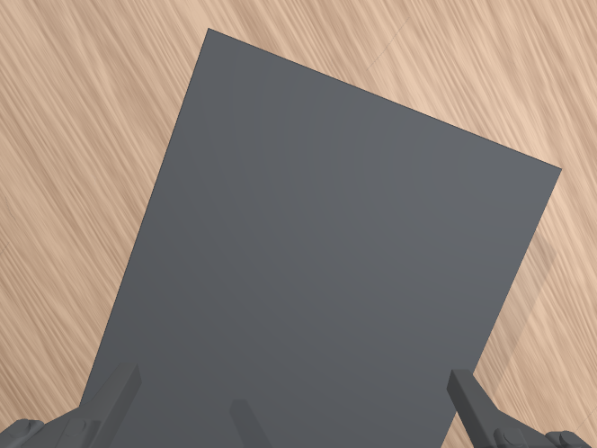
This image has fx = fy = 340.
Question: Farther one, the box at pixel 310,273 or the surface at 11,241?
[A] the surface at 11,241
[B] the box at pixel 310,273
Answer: [A]

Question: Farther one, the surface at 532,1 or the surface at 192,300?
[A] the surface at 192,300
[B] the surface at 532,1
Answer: [B]

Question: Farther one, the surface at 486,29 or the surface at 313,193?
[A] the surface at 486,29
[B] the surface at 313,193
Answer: [A]

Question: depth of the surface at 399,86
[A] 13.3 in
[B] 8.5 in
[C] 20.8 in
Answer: [B]

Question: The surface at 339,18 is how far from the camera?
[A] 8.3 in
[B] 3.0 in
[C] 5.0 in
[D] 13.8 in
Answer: [A]

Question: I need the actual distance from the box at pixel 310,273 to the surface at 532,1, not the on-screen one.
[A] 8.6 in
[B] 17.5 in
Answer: [A]

